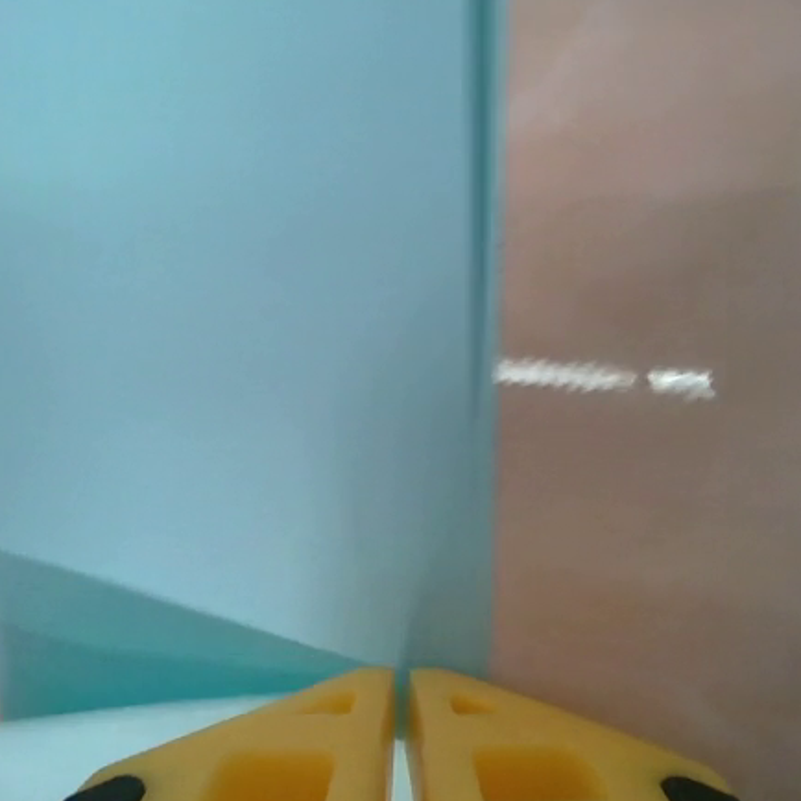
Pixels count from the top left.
To center on the paper at <211, 189>, the arm must translate left.
Only counting the approach direction, the paper at <211, 189> is forward of the fingertip plane by thirty-two millimetres.
